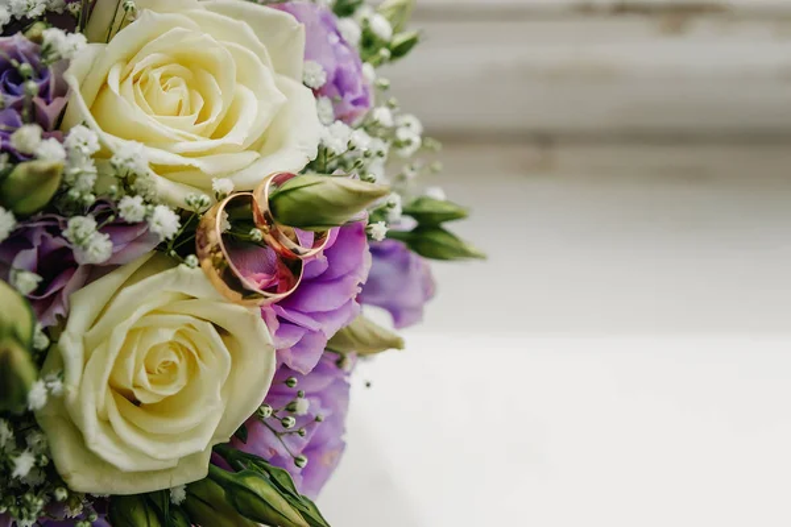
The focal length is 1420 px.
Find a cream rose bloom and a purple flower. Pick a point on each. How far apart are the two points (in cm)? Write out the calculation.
Cream rose bloom: at (153, 378), depth ≈ 26.9 cm
Purple flower: at (314, 295), depth ≈ 28.3 cm
Difference across the image ≈ 3.3 cm
Depth difference = 28.3 - 26.9 = 1.4 cm
Total distance = sqrt(difference across the image^2 + depth difference^2) = sqrt(3.3^2 + 1.4^2) = 3.6 cm
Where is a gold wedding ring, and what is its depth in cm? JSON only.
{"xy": [272, 237], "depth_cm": 26.9}
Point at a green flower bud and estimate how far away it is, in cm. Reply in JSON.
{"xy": [323, 200], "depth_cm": 25.9}
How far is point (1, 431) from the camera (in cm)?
25.9
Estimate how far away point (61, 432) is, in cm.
26.4
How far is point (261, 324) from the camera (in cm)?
26.9
